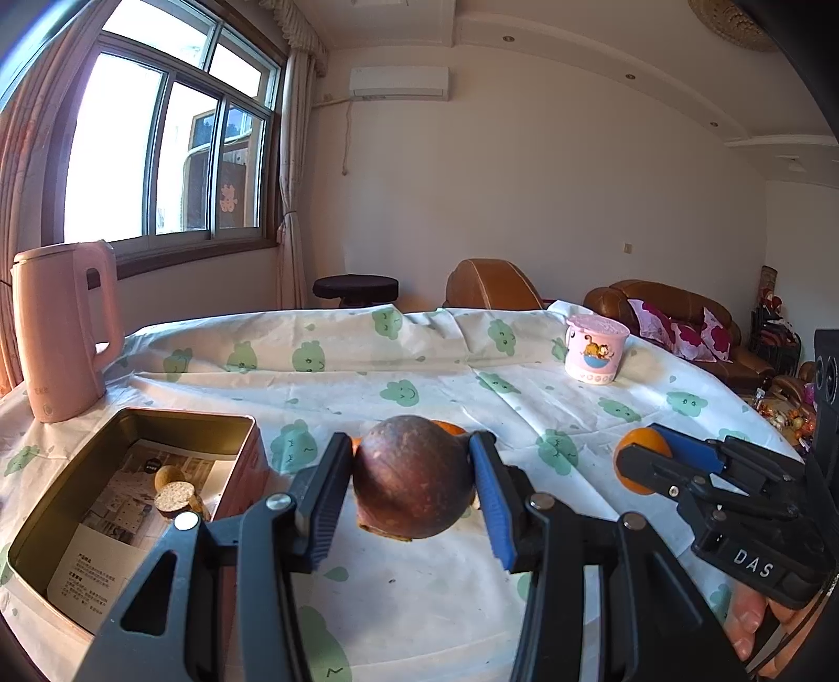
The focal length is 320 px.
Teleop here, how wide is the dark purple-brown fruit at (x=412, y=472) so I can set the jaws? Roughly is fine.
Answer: 0.04 m
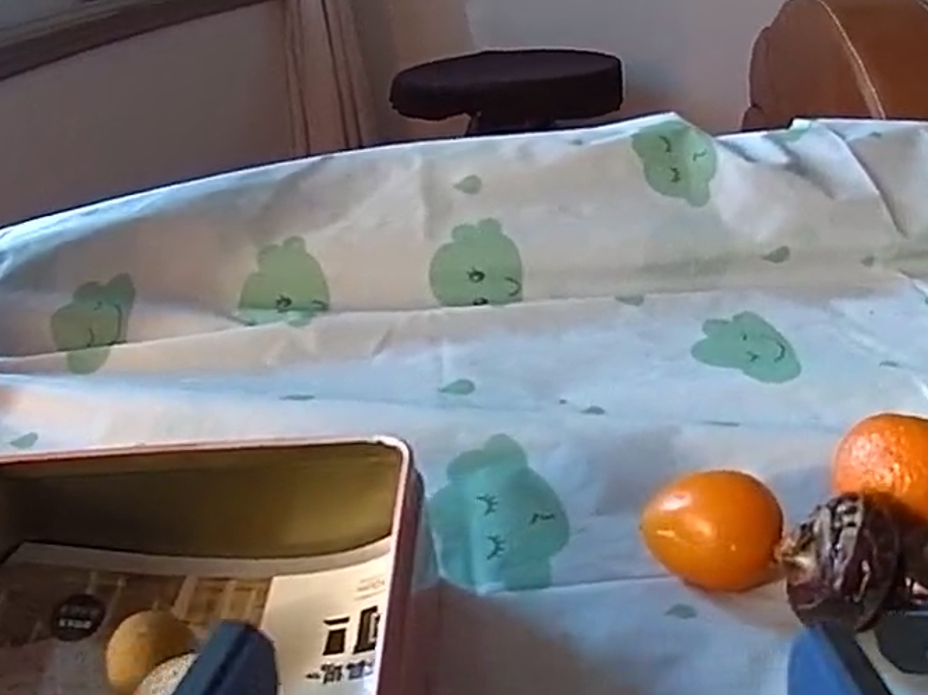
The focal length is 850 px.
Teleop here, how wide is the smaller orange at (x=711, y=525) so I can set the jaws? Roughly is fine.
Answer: 0.04 m
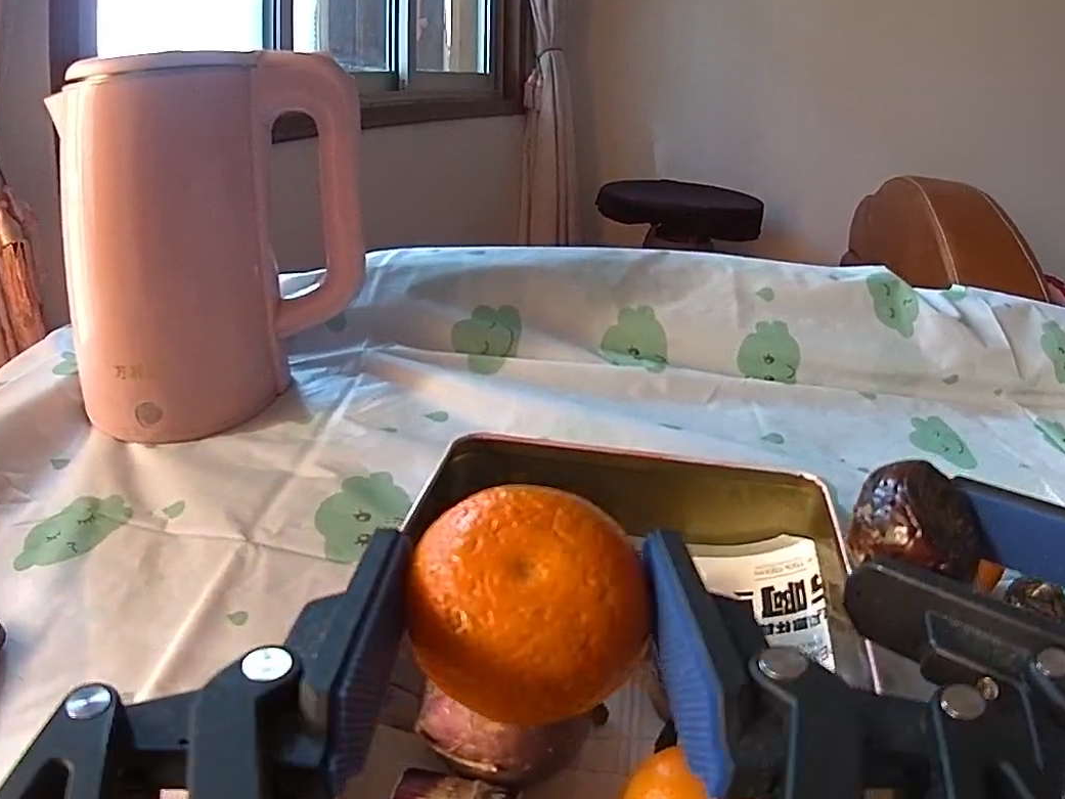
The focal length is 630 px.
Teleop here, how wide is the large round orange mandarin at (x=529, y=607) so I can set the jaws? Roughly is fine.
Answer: 0.04 m
